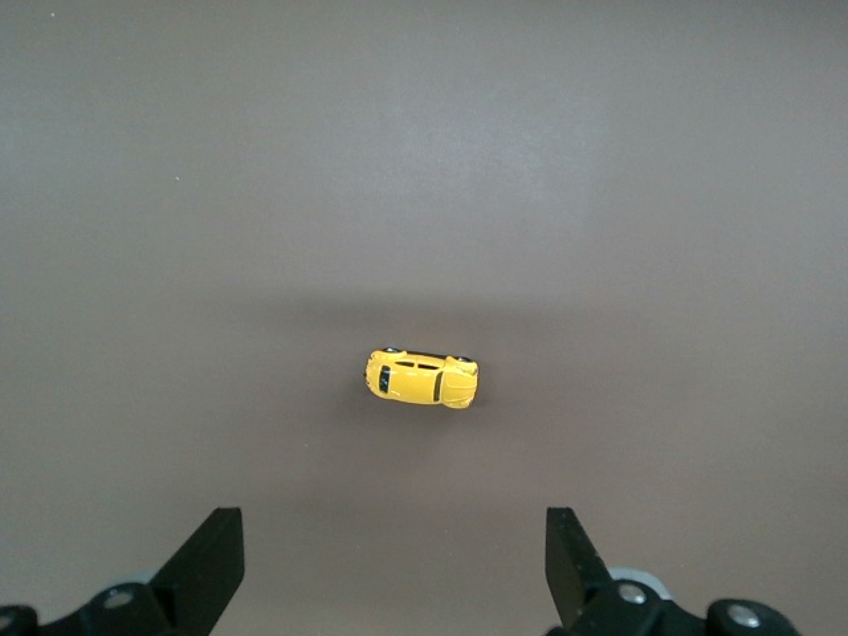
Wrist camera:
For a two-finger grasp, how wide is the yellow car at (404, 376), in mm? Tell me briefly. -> Probably around 48mm.
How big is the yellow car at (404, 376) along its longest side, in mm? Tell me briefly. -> My estimate is 103mm.
